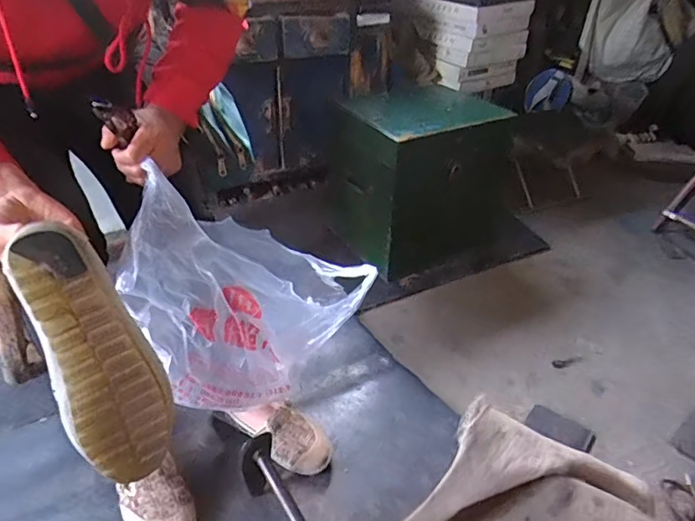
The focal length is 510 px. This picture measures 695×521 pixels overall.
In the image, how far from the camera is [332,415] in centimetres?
94.3

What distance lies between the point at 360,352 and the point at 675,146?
1171 mm

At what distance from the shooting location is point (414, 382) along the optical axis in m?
1.01

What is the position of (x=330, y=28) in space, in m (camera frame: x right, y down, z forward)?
(-0.044, -0.593, 1.309)

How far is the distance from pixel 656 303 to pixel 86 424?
1136 mm

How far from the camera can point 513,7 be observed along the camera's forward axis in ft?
4.22

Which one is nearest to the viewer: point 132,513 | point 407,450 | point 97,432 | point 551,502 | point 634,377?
point 551,502

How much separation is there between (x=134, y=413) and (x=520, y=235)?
44.79 inches

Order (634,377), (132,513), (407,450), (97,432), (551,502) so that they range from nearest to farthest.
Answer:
(551,502)
(97,432)
(132,513)
(407,450)
(634,377)

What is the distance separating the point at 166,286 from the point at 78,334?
0.753ft

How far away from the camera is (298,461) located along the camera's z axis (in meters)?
0.84

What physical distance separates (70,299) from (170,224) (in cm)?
19.9

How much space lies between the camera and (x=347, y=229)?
1.27 m

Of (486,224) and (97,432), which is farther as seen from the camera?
(486,224)

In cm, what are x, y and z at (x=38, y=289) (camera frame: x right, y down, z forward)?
(-24.8, 2.3, 41.3)

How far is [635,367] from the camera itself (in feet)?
3.31

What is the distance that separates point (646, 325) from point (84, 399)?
42.30 inches

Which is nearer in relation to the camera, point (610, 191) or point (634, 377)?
point (634, 377)

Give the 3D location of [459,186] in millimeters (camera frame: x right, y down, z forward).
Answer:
(271, -180, 1245)

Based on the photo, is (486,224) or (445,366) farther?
(486,224)

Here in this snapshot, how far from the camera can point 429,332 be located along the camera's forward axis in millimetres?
1086

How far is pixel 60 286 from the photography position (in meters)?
0.42

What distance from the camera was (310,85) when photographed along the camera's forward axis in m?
1.35
